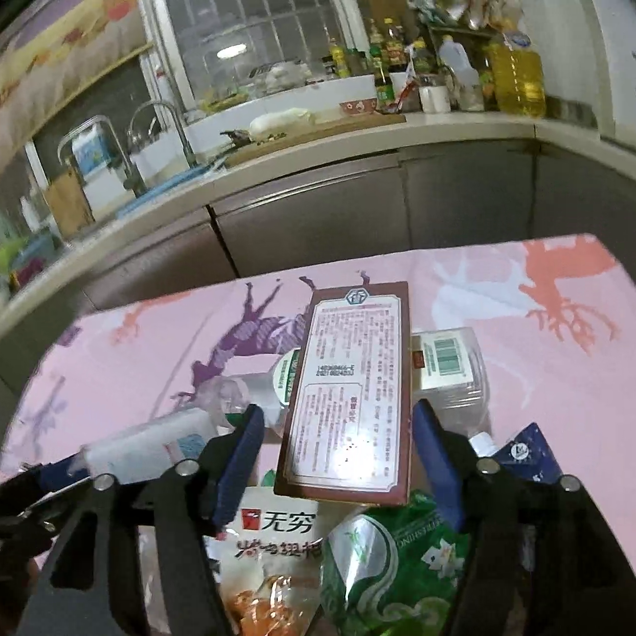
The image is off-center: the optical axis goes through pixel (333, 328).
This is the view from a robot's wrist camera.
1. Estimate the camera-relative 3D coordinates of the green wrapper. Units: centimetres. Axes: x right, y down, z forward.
(2.5, 9.5, 10.8)
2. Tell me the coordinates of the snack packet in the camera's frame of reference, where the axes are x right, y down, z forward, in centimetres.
(-3.5, 11.6, 14.6)
